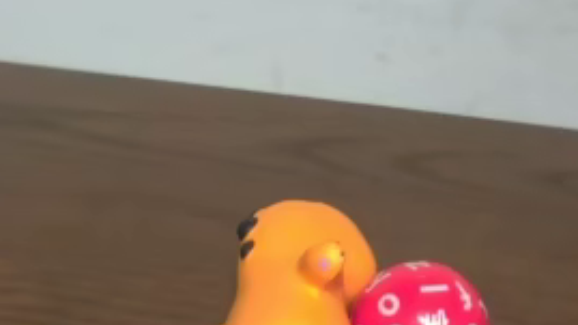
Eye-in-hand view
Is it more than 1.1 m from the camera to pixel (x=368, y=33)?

No

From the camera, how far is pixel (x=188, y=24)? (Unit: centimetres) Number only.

60.5

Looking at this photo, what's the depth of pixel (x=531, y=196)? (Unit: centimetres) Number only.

49.2

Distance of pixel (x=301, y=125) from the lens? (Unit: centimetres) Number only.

57.2

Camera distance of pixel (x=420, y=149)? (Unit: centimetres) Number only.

54.7

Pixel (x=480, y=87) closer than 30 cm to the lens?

No

